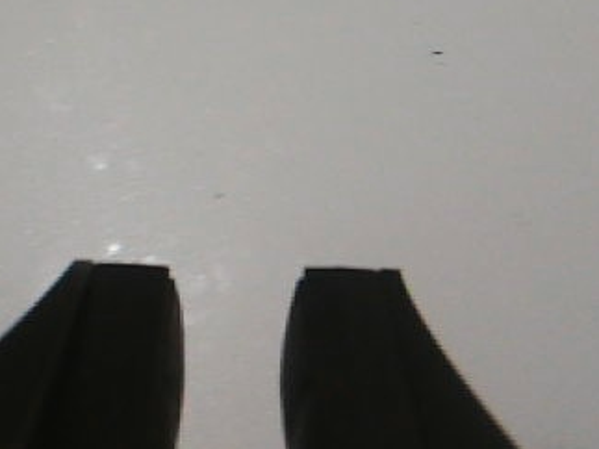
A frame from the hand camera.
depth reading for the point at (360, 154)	517 mm.
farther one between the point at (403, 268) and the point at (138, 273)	The point at (403, 268).
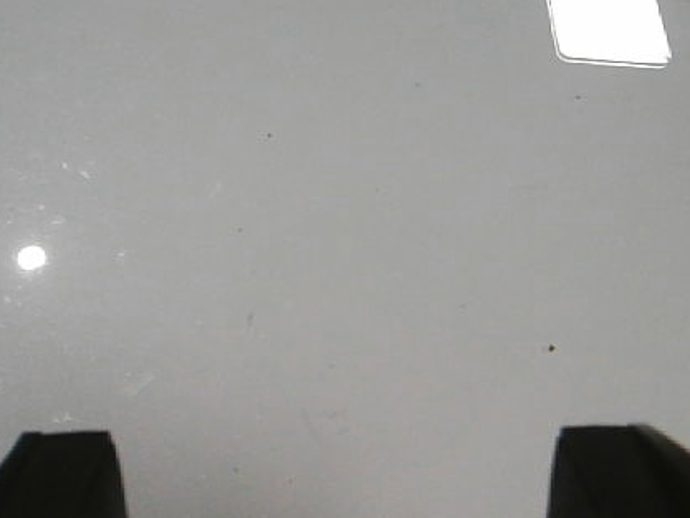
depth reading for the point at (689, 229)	464 mm.
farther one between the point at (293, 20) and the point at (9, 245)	The point at (293, 20).
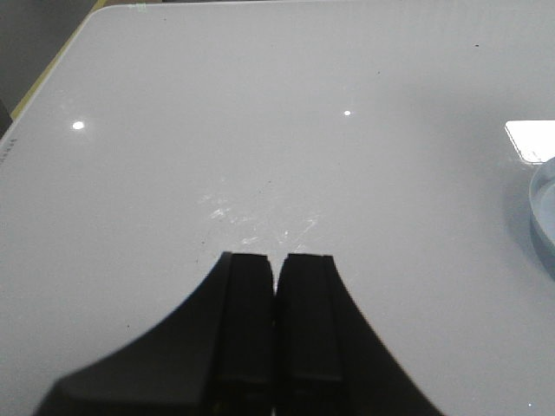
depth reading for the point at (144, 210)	430 mm.
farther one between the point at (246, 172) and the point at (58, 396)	The point at (246, 172).
